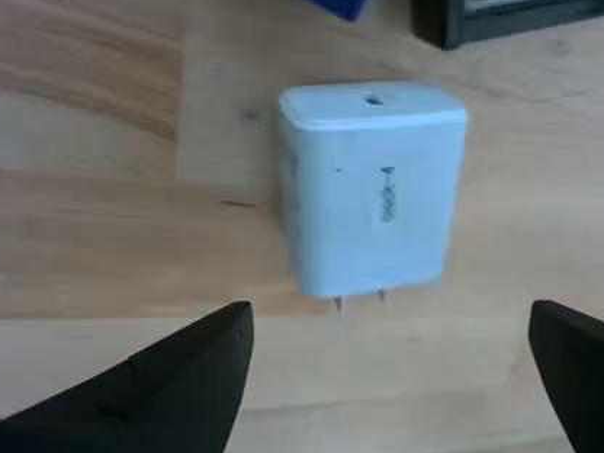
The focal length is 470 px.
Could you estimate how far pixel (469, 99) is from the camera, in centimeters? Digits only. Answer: 11.9
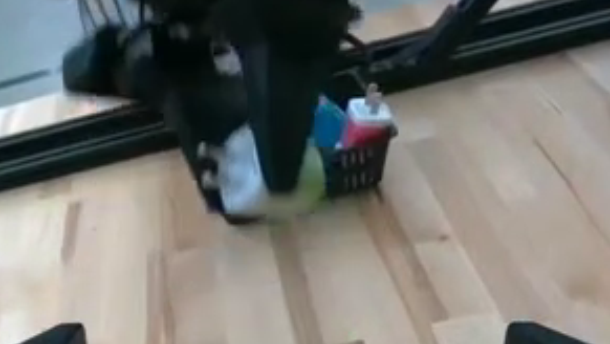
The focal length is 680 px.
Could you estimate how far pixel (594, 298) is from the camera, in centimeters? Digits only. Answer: 43.4
